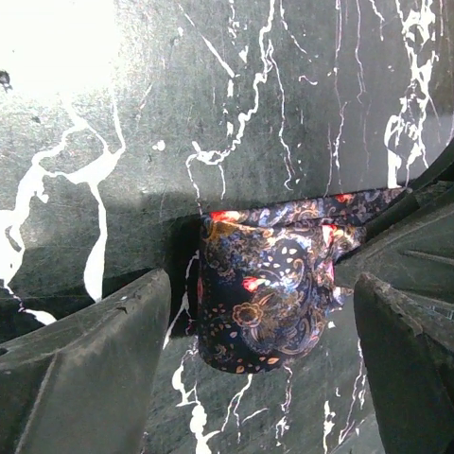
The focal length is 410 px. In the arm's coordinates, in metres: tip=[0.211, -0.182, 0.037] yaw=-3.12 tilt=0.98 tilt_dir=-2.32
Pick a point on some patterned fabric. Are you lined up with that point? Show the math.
Patterned fabric: pixel (274, 246)
Spot straight below the gripper: (259, 279)
Offset right in the picture ≈ -0.005 m (measured parallel to the ground, though from here the point appears right of the landing spot)
Offset up in the picture ≈ 0.016 m
Picture right, in the arm's axes = (cos(yaw), sin(yaw)) = (cos(-3.12), sin(-3.12)) = (-1.000, -0.022)
Picture up, in the arm's axes = (-sin(yaw), cos(yaw)) = (0.022, -1.000)
Move = offset right × picture right + offset up × picture up = -0.005 × (-1.000, -0.022) + 0.016 × (0.022, -1.000) = (0.005, -0.016) m
New position = tip + move = (0.211, -0.182) + (0.005, -0.016) = (0.216, -0.198) m
Length of the move = √(0.005² + (-0.016)²) = 0.017 m
Lined up (within 0.02 m)? 0.017 < 0.02, so yes
